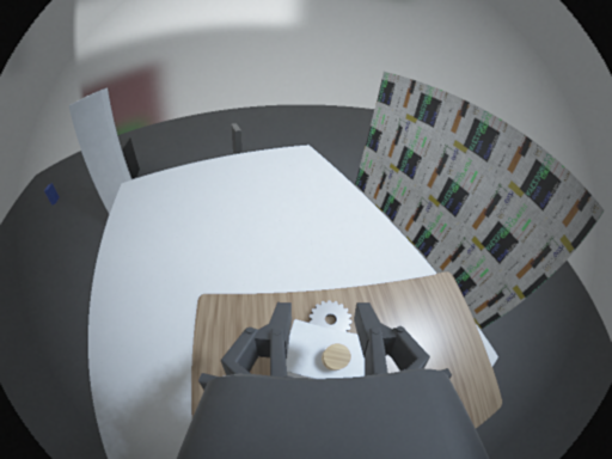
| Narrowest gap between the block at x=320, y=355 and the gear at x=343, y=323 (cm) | 0.8 |
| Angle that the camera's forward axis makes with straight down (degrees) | 45 |
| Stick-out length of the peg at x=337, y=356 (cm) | 1.0 |
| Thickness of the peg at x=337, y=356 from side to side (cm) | 2.4 |
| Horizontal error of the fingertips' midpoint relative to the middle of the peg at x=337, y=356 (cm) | 3.0 |
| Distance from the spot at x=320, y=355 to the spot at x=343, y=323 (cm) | 8.8 |
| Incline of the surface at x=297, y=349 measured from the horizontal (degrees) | 0 |
